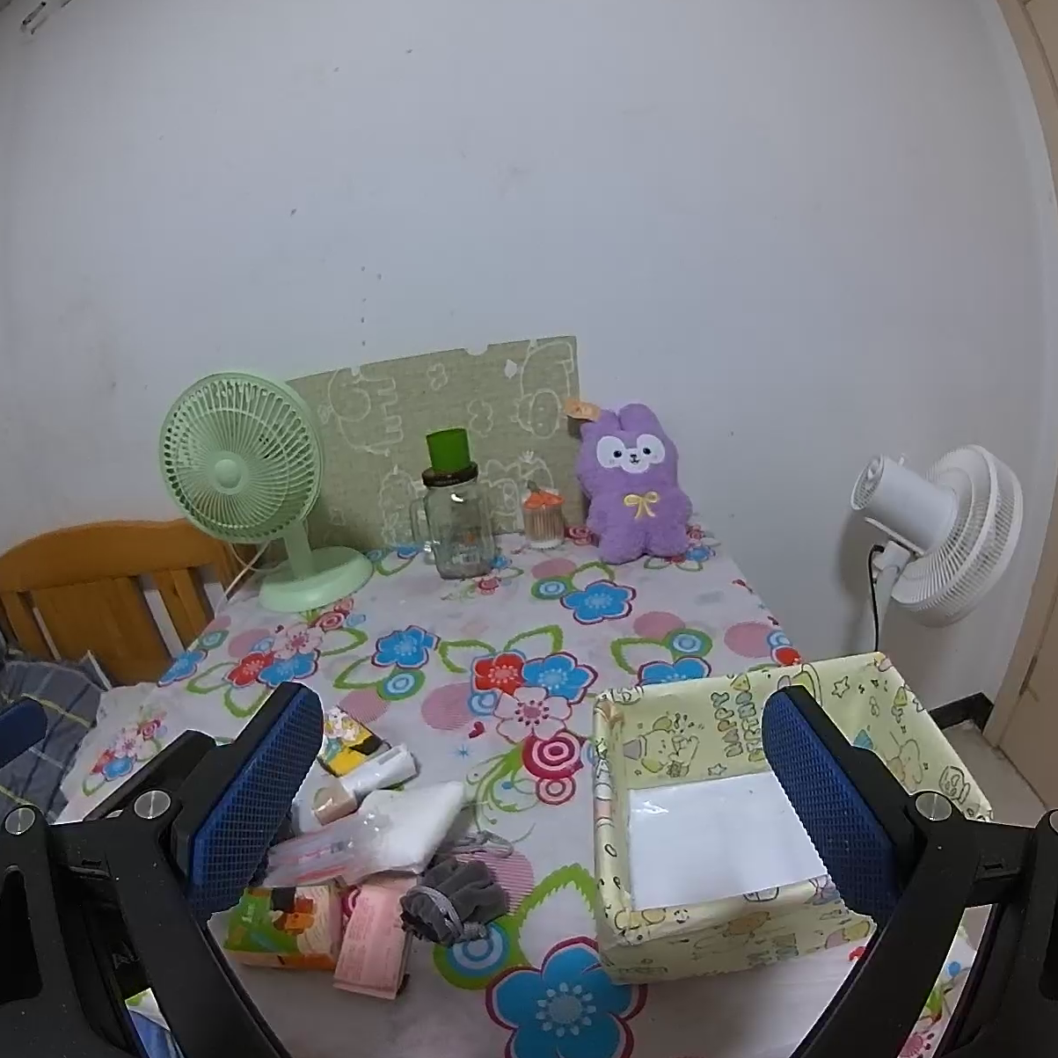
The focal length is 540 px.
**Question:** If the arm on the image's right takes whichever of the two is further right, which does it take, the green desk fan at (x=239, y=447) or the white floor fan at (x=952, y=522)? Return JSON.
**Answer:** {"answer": "the white floor fan"}

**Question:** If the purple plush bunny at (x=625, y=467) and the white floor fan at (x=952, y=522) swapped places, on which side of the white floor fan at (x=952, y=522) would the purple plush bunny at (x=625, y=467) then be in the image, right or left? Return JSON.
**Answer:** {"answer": "right"}

